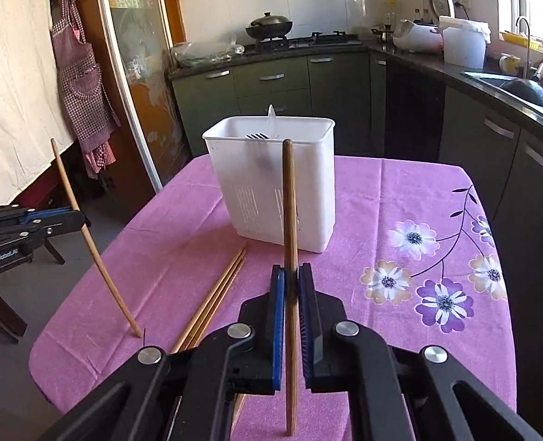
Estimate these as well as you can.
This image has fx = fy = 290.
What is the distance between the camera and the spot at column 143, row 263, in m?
0.393m.
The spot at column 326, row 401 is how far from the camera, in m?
0.217m.
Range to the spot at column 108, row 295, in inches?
13.9in.
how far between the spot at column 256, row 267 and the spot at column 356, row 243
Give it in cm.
13.2cm.
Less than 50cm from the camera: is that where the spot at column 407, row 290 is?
Yes.
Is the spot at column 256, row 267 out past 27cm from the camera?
Yes.
